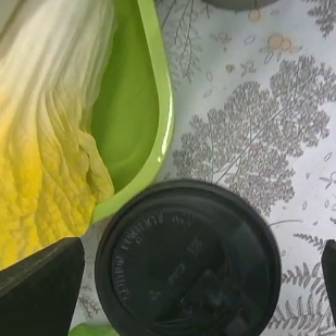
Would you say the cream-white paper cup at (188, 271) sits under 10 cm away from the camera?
No.
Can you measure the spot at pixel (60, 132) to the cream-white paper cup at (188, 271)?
0.107 m.
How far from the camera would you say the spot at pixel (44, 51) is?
0.241 m.
